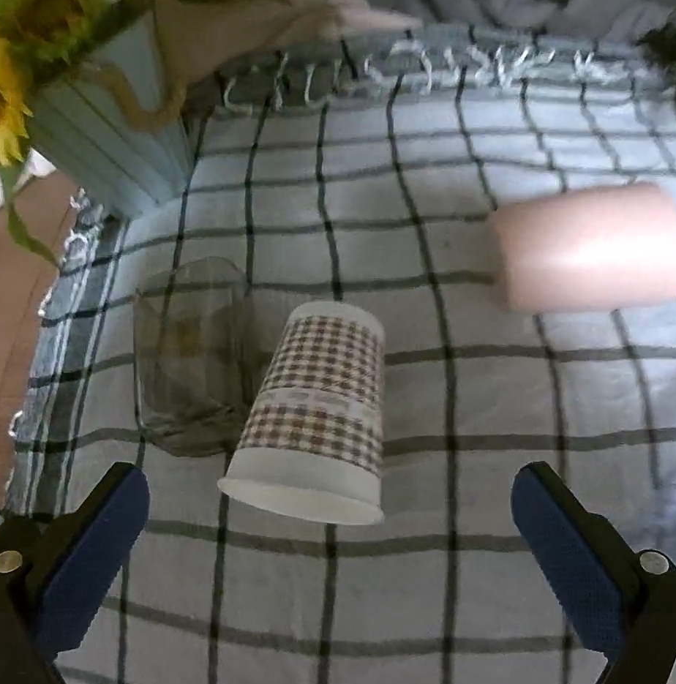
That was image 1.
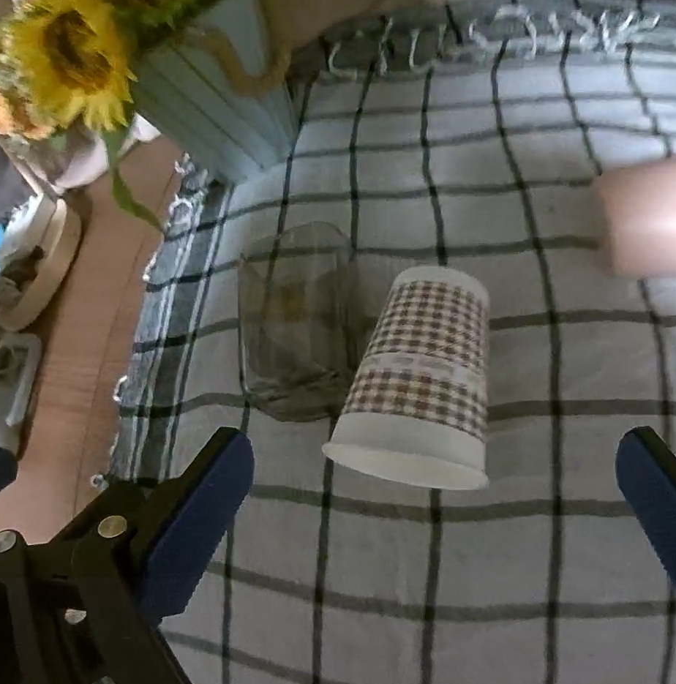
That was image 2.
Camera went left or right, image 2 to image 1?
right
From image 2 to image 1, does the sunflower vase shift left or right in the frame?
left
